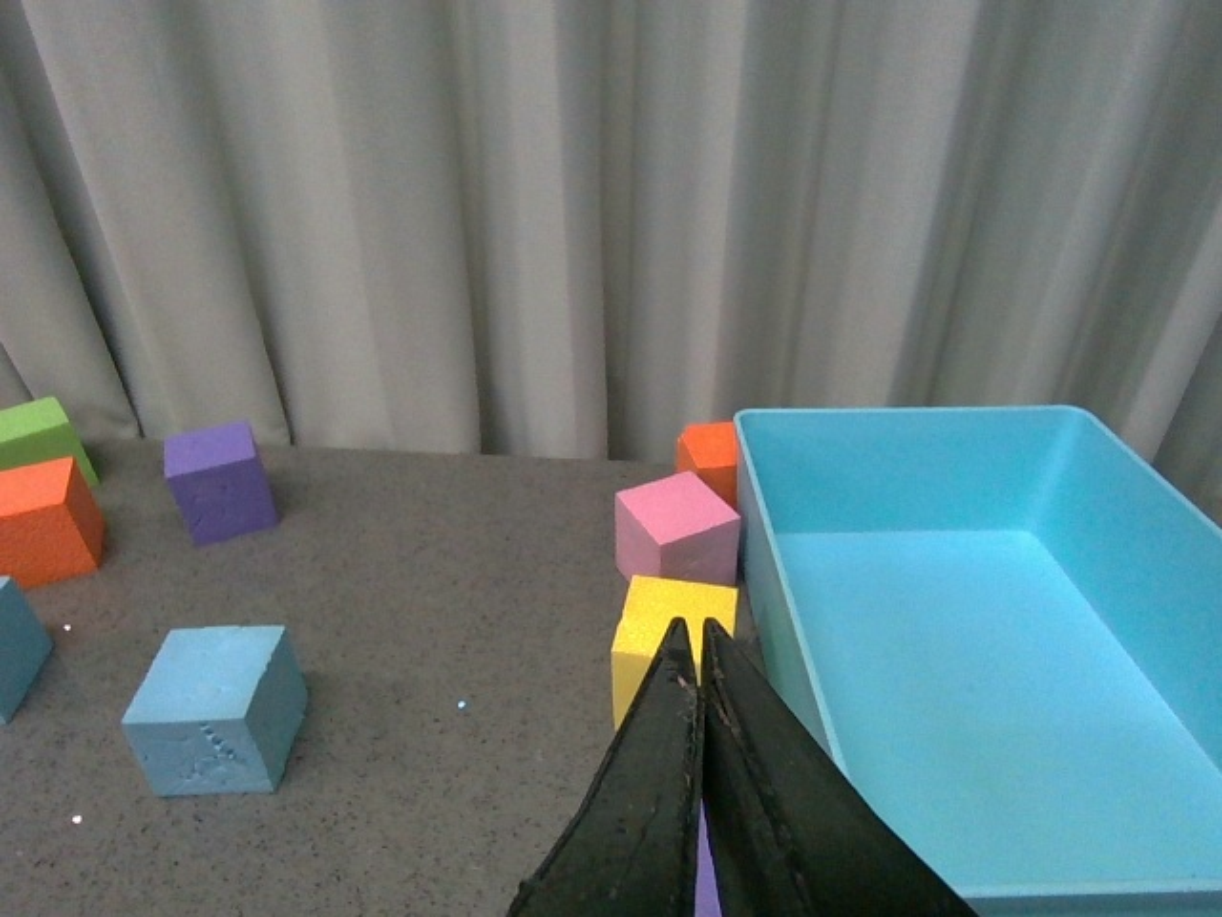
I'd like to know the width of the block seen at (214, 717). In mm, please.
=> ~85 mm
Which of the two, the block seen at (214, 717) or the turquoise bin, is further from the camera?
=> The turquoise bin
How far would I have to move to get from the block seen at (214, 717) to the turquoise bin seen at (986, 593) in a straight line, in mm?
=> ~463 mm
